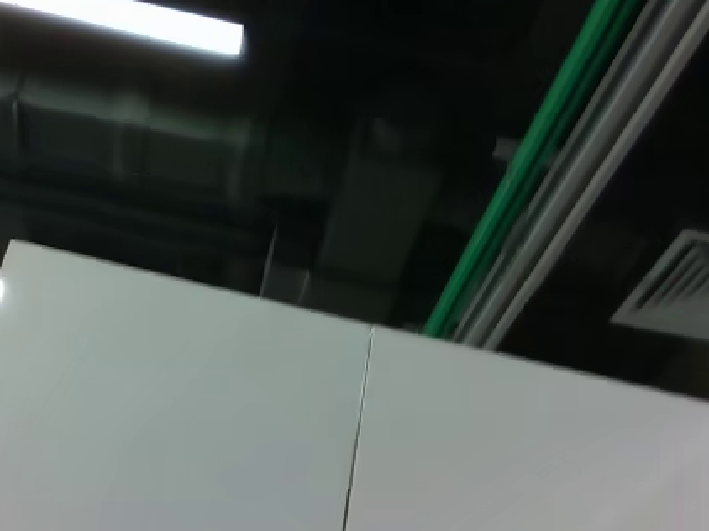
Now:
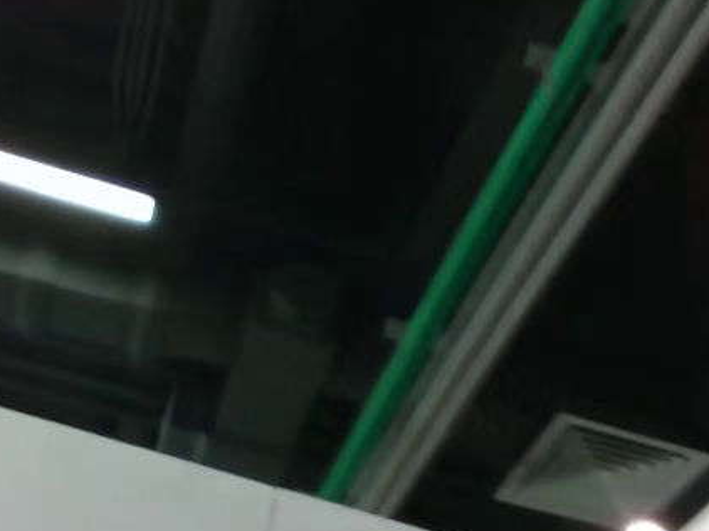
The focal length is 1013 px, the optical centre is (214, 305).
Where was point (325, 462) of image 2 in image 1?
[432, 294]
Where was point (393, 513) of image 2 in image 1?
[501, 343]
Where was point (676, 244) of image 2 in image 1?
out of view
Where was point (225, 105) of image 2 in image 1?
out of view
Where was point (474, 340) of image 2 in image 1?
[589, 158]
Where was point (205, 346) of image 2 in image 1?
[305, 182]
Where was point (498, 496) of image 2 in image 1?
[615, 320]
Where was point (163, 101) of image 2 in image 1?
out of view
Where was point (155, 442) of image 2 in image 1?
[259, 282]
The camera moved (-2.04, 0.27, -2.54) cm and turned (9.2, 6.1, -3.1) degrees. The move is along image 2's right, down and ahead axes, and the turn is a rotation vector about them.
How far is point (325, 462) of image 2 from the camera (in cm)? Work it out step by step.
In image 1: (432, 294)
Lens distortion: small
Corrected for the turn = (432, 294) rotated by (-9.2, -6.1, 3.1) degrees = (319, 466)
Disparity in x = 319 − 325 = -6 px, too small to triangulate
Depth ≈ 349.2 cm
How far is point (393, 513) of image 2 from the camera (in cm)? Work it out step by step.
In image 1: (501, 343)
Lens distortion: small
Corrected for the turn = (501, 343) rotated by (-9.2, -6.1, 3.1) degrees = (385, 518)
Disparity in x = 385 − 393 = -8 px, too small to triangulate
Depth ≈ 317.2 cm
